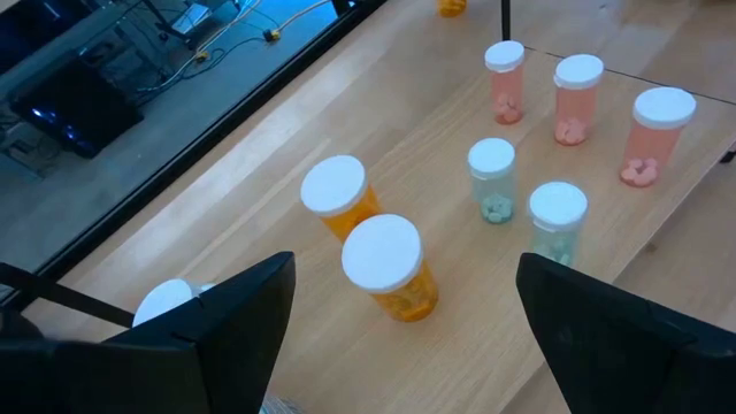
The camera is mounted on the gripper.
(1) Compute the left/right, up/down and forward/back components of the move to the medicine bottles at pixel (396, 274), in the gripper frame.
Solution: 0.2 cm right, 4.0 cm down and 7.0 cm forward
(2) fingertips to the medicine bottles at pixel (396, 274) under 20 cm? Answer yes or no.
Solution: yes
